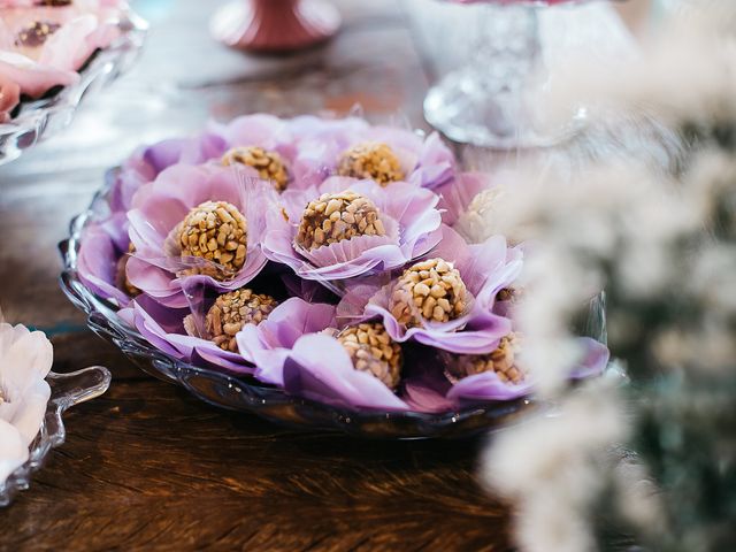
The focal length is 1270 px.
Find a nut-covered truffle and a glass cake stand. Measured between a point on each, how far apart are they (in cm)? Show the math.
Nut-covered truffle: pixel (338, 220), depth ≈ 46.8 cm
Glass cake stand: pixel (275, 396), depth ≈ 43.4 cm
Difference in the image plane ≈ 6.5 cm
Depth difference = 46.8 - 43.4 = 3.4 cm
Total distance = √(difference in the image plane² + depth difference²) = √(6.5² + 3.4²) = 7.3 cm
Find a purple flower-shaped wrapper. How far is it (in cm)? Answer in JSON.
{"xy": [200, 151], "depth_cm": 55.4}
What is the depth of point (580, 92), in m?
0.352
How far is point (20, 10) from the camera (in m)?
0.608
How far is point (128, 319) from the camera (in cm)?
47.1
